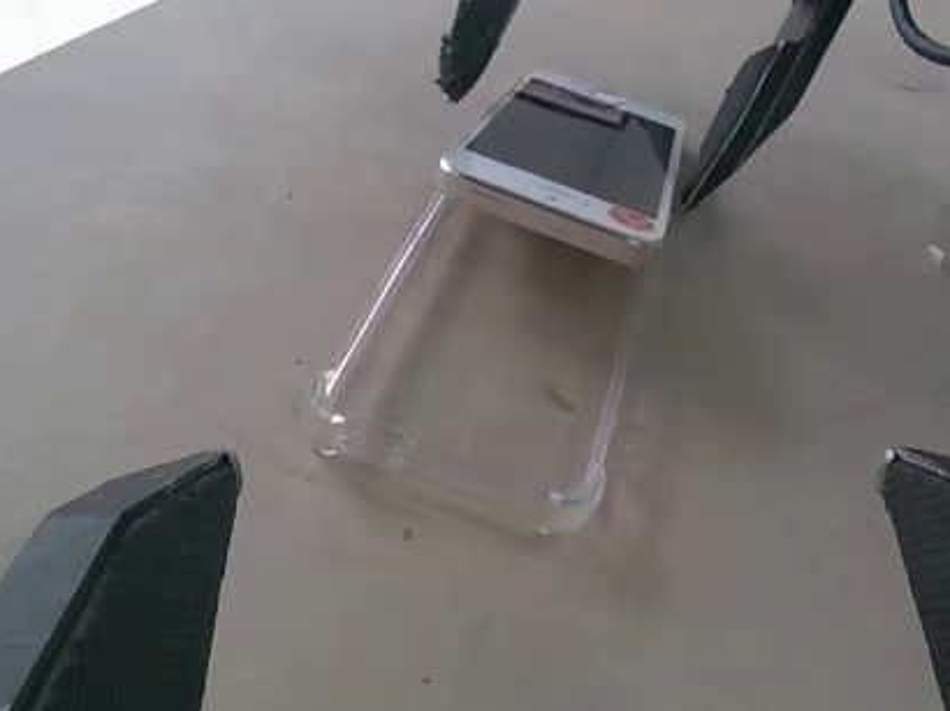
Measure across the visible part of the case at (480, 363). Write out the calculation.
Physical size: about 5.9 cm
Edge pixels: (363, 319), (616, 414)
Size in the image = sqrt((616 - 363)^2 + (414 - 319)^2) = 270 px
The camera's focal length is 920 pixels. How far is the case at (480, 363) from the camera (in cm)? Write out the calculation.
Depth = focal length * physical size / size in the image = 920 * 5.9 / 270 = 20.1 cm
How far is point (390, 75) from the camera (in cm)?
27.4
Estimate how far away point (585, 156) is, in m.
0.230
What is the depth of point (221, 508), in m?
0.094
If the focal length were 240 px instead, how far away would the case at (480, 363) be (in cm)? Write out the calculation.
Depth = focal length * physical size / size in the image = 240 * 5.9 / 270 = 5.2 cm
